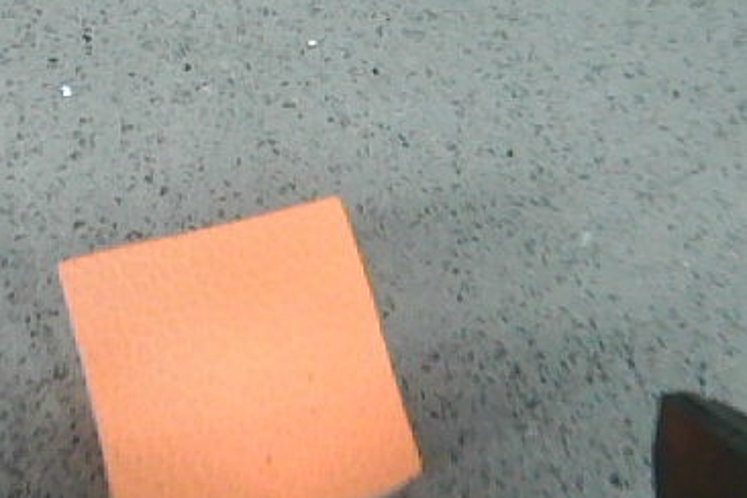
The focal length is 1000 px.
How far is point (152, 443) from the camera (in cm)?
18.6
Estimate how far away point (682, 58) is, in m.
0.309
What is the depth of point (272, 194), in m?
0.275
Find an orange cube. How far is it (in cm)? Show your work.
Location: (254, 421)
Edges: (96, 422), (386, 352)
Span in pixels = √((386 − 96)² + (422 − 352)²) = 298 px
Physical span ≈ 5.7 cm
Depth = focal length × physical span ÷ span in pixels = 1000 × 5.7 ÷ 298 = 19.1 cm
